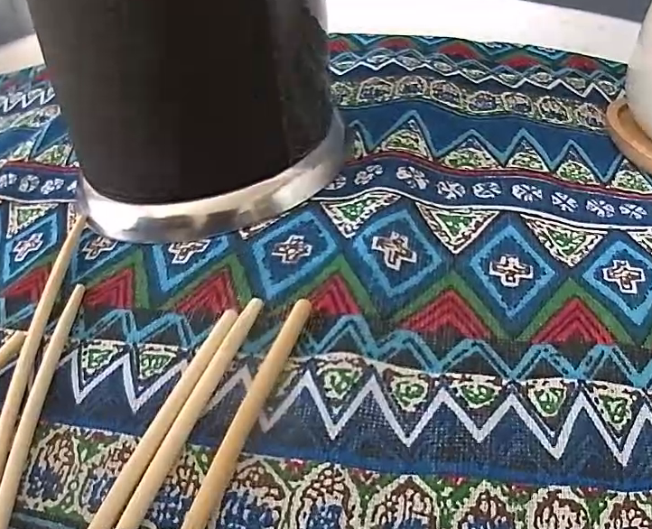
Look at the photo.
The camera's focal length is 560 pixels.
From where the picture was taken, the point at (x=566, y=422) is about 0.127 meters away.
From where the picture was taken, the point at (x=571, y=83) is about 0.275 meters away.
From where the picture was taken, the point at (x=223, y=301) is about 0.168 meters away.
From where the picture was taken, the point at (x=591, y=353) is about 0.142 meters away.
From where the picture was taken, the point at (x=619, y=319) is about 0.151 meters away.
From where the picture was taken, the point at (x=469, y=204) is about 0.197 meters away.
